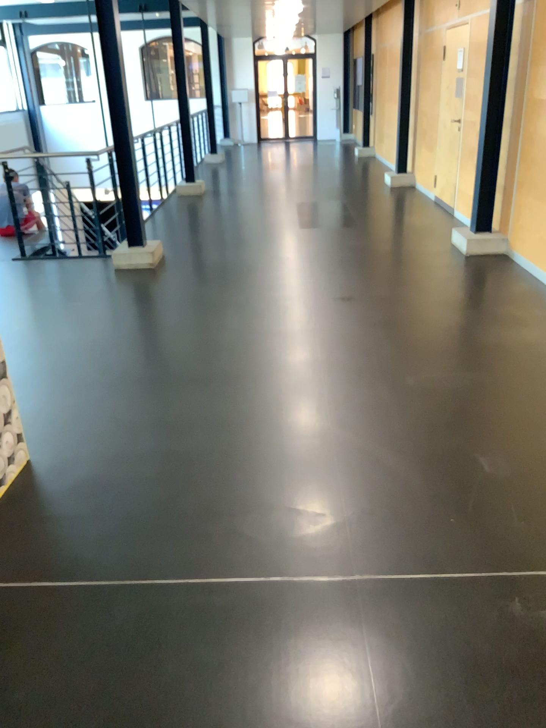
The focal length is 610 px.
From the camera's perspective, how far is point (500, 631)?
5.96 ft

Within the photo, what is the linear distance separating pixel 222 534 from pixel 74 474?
0.80 metres

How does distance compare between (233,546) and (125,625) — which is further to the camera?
(233,546)

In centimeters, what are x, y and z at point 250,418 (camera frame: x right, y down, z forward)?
(-11, 31, 307)

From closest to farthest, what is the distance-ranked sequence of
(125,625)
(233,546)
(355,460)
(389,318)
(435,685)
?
(435,685)
(125,625)
(233,546)
(355,460)
(389,318)

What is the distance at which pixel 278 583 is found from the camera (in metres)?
2.03

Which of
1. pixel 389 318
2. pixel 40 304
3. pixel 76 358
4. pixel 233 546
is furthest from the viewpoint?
pixel 40 304

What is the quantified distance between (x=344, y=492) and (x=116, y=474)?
3.22ft

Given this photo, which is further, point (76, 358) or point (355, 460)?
point (76, 358)

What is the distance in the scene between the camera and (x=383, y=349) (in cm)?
378

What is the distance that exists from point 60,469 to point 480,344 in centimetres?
255

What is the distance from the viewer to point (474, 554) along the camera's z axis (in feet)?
6.95

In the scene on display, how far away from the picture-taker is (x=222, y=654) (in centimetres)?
178

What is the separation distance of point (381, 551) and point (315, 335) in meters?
2.06

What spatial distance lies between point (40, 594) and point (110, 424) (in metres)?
1.14

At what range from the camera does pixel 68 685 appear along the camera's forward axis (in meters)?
1.71

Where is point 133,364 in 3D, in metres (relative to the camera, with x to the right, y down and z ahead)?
(-0.84, 0.05, 3.73)

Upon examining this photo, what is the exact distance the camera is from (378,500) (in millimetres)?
2418

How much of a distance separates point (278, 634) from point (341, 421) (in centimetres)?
132

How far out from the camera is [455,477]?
8.31ft

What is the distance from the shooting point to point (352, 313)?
173 inches

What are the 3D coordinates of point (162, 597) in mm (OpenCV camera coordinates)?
(-359, 788, 1997)

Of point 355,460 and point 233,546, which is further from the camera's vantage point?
point 355,460
